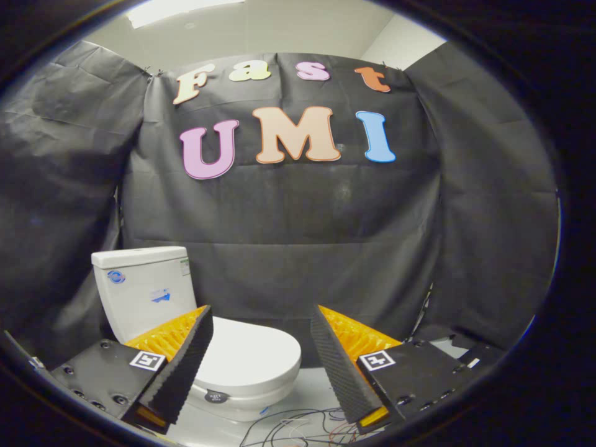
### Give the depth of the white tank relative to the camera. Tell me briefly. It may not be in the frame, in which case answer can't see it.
The white tank sits 428 millimetres from the camera.

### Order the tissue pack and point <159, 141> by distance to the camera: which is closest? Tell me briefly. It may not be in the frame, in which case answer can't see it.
can't see it

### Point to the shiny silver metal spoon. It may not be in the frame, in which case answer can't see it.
can't see it

